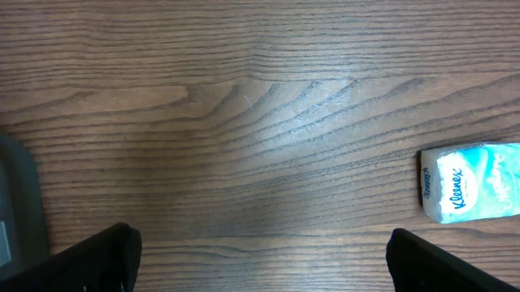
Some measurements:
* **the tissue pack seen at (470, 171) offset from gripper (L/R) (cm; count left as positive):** -14.9
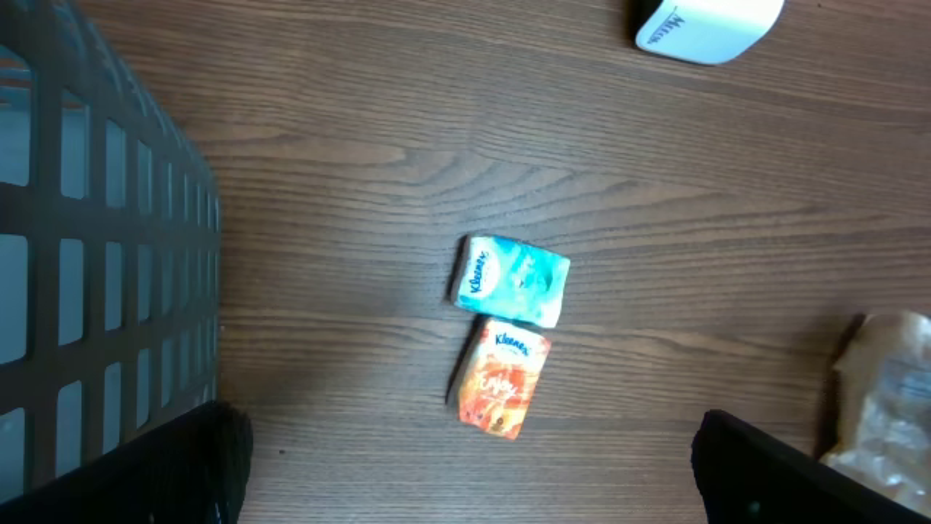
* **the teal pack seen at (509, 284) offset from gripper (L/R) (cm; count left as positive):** -2.9
